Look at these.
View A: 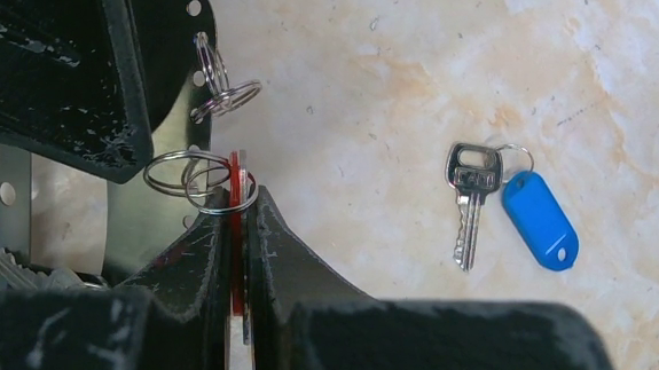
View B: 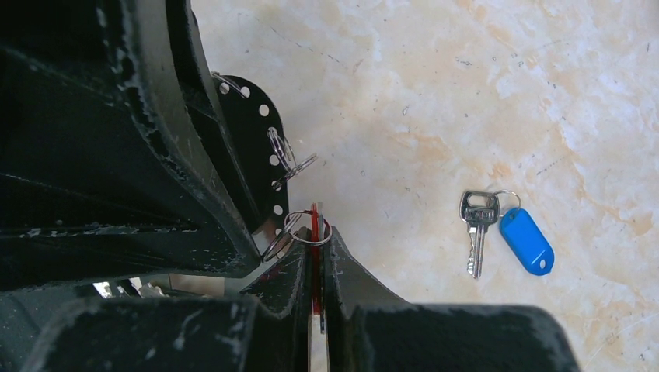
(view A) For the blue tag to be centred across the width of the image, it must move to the left.
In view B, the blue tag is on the right.
